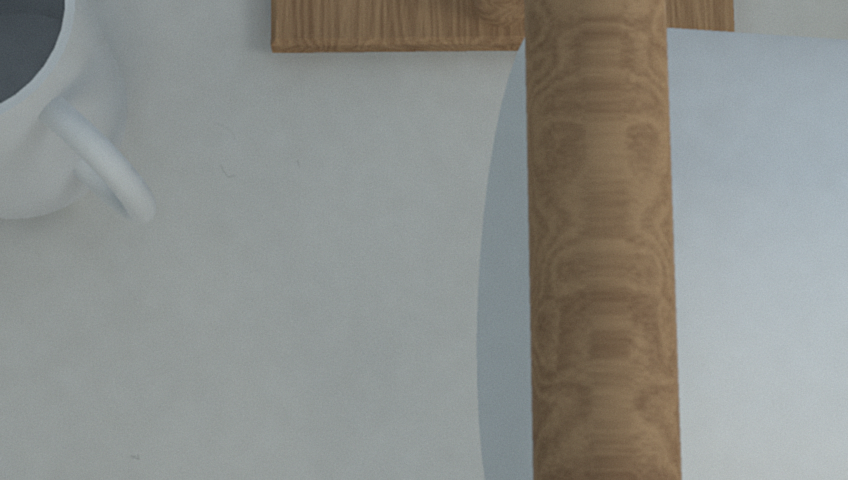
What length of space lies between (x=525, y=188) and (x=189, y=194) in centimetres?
40.3

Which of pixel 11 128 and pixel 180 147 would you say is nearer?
pixel 11 128

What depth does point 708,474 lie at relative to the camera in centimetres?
33.6

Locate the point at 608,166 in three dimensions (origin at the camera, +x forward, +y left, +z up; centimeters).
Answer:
(29.4, -2.4, 1.0)

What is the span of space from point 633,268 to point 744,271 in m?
0.042

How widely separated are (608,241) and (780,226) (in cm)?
4.9

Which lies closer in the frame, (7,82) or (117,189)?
(117,189)

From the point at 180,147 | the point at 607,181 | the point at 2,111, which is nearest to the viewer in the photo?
the point at 607,181

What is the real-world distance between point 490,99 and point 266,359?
0.119 metres

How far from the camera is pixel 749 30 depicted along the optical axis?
30.55 inches

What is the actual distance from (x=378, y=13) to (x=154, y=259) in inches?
4.50

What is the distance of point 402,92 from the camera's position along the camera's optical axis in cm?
77.2

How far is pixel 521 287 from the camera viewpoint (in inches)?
14.69

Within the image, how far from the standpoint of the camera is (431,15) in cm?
76.6

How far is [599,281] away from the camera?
0.290 m

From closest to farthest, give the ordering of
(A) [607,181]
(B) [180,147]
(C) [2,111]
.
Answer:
1. (A) [607,181]
2. (C) [2,111]
3. (B) [180,147]

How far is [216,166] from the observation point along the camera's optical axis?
76.7 cm

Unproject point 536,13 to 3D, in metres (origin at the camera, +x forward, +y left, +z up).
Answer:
(0.304, -0.015, 0.031)

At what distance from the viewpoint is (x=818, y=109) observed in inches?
13.48

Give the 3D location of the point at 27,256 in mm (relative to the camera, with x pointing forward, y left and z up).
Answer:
(760, 136, -6)

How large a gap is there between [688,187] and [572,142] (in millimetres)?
40

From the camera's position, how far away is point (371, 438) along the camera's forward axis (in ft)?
2.443
